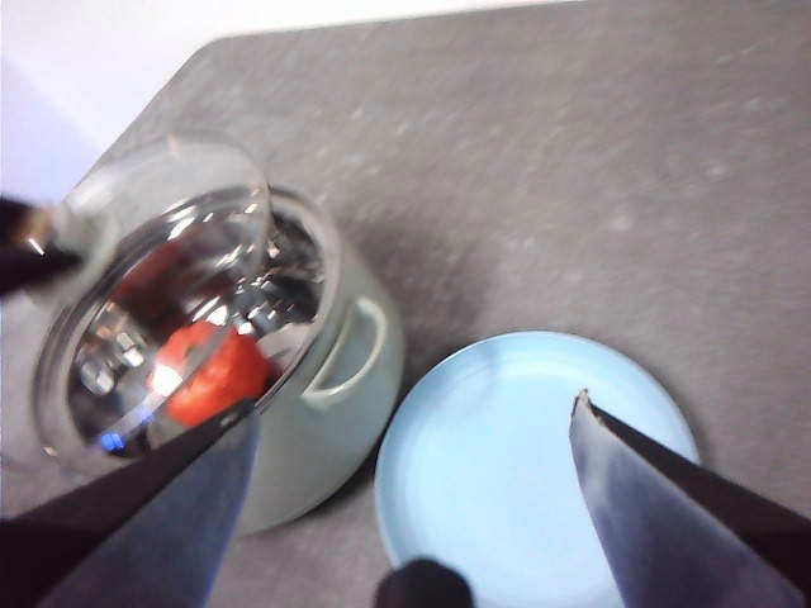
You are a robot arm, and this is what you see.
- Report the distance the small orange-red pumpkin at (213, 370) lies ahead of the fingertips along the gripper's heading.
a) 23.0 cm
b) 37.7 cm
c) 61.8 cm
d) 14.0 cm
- a) 23.0 cm
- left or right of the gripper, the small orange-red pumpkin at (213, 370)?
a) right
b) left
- b) left
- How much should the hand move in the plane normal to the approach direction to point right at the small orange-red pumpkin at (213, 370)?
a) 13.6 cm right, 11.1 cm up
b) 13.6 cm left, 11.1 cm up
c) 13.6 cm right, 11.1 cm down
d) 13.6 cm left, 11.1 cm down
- d) 13.6 cm left, 11.1 cm down
